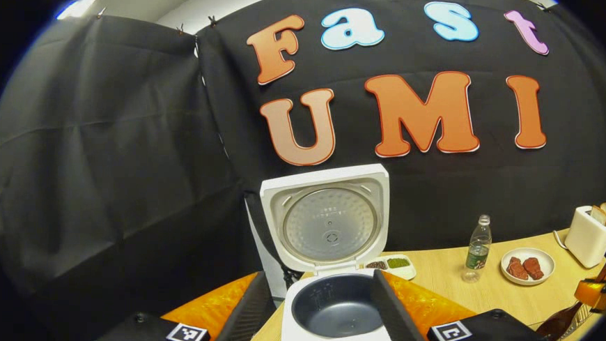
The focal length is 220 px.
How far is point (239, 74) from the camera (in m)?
0.871
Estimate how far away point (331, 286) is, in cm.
46.7
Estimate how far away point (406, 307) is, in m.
0.089
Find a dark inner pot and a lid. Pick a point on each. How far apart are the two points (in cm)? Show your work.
Dark inner pot: pixel (333, 309), depth ≈ 47.3 cm
Lid: pixel (324, 206), depth ≈ 40.9 cm
Offset in the image plane ≈ 30.6 cm
Depth offset = 47.3 − 40.9 = 6.4 cm
Straight-line distance = √(offset in the image plane² + depth offset²) = √(30.6² + 6.4²) = 31.3 cm
